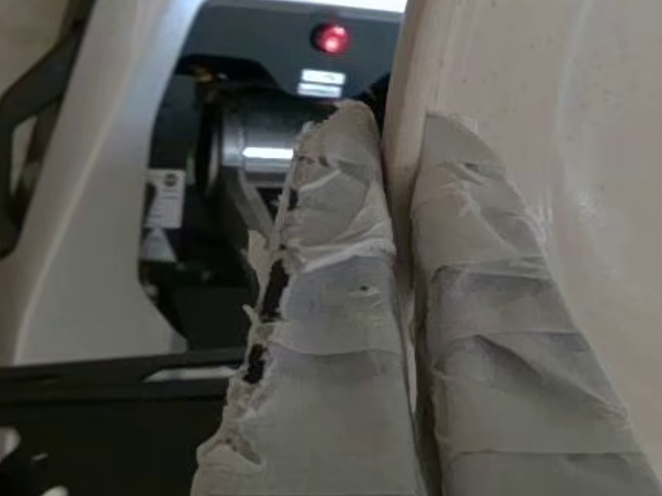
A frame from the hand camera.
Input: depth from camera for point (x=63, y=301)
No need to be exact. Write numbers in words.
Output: ninety-six centimetres
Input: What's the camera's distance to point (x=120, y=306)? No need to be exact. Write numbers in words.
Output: ninety-nine centimetres
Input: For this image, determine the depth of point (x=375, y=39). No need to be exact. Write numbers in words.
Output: ninety-three centimetres
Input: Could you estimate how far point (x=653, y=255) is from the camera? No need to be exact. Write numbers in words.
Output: seventeen centimetres
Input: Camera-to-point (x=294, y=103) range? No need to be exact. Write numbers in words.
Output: ninety-five centimetres
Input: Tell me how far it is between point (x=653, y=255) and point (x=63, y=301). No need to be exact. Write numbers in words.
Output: eighty-four centimetres
